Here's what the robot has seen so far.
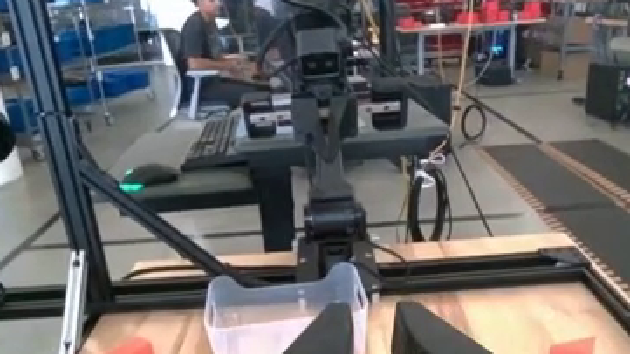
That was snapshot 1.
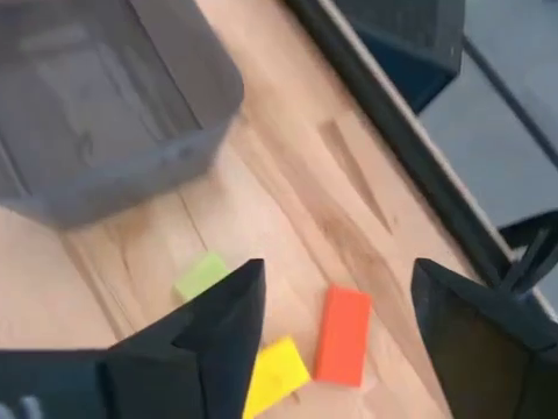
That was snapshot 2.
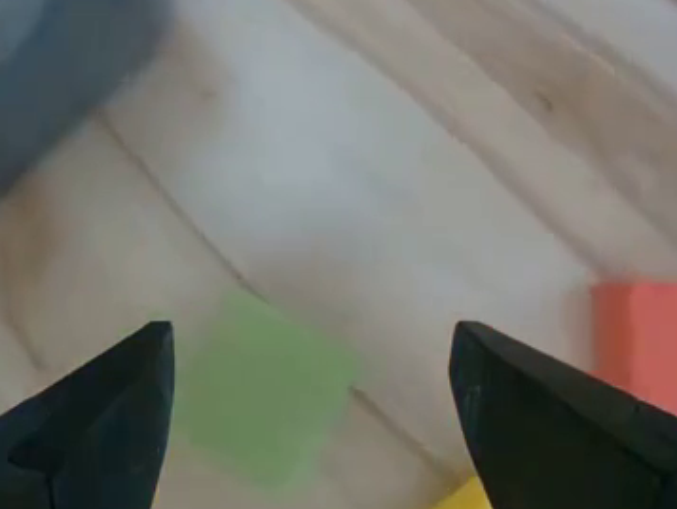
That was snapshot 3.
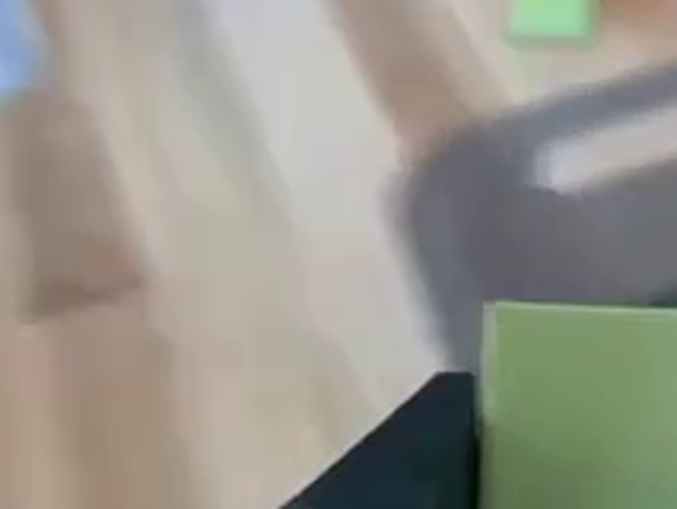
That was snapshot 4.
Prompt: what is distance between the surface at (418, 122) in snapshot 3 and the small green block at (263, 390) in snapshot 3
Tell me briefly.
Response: Just about 0.07 m.

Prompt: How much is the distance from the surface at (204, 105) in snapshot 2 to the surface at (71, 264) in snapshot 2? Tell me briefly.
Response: About 0.14 m, straight-line.

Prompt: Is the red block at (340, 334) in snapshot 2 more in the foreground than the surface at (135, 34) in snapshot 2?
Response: Yes.

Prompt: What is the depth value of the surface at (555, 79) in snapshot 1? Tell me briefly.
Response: About 5.72 m from the camera.

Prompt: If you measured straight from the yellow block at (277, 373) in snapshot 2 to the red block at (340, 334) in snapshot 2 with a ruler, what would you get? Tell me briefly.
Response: Looks like 0.05 m.

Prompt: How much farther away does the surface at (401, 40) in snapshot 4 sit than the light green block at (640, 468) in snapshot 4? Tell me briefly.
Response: By about 0.31 m.

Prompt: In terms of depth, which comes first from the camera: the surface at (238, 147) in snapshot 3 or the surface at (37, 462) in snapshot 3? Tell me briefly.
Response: The surface at (37, 462) in snapshot 3, I think.

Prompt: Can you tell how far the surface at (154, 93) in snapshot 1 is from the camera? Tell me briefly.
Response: 5.71 m from the camera.

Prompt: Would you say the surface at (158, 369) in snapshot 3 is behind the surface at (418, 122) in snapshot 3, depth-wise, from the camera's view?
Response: No.

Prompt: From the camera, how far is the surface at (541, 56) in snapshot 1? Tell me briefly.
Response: Roughly 5.58 m from the viewpoint.

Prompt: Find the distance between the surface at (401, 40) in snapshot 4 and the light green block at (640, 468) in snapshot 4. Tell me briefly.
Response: Looks like 0.32 m.

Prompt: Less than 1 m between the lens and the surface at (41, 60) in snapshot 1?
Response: Yes.

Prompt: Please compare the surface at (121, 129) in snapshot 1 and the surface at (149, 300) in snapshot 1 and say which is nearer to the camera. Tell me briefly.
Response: Closer: the surface at (149, 300) in snapshot 1

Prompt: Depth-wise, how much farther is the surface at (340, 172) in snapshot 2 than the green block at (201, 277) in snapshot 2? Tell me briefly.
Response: 0.05 m.

